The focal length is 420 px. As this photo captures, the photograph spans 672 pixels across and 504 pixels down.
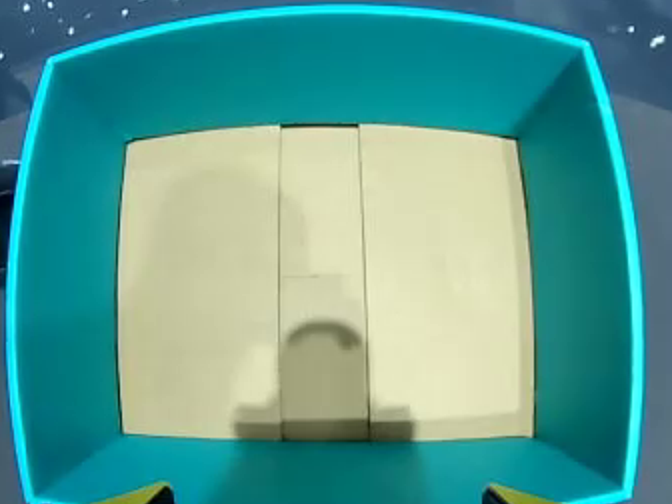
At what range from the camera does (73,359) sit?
255 mm

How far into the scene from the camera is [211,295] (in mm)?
330

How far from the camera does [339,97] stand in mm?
317

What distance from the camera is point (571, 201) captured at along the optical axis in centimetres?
27.0

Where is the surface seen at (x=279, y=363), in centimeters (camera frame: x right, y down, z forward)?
(-4.5, 8.5, 32.0)

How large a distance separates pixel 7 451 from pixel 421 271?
0.448 m

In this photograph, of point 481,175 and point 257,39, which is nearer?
point 257,39

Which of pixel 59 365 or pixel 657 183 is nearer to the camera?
pixel 59 365

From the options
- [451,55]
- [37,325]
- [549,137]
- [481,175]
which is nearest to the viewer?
[37,325]

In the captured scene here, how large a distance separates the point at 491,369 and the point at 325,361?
0.446ft

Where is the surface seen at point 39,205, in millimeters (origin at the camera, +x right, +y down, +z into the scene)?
(-191, -41, 226)

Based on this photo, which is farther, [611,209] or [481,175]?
[481,175]

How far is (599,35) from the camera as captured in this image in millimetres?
399

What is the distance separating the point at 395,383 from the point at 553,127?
0.238 m

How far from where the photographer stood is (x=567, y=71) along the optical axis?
252mm

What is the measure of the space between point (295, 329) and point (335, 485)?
13.1 cm

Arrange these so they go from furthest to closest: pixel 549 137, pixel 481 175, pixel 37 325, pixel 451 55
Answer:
pixel 481 175 > pixel 549 137 > pixel 451 55 > pixel 37 325

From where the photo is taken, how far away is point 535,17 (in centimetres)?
39.8

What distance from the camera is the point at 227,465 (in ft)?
0.833

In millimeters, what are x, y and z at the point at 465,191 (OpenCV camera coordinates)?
(108, -55, 348)

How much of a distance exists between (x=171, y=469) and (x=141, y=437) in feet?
0.269

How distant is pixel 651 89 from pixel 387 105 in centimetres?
35.7

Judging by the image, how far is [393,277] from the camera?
0.333 metres
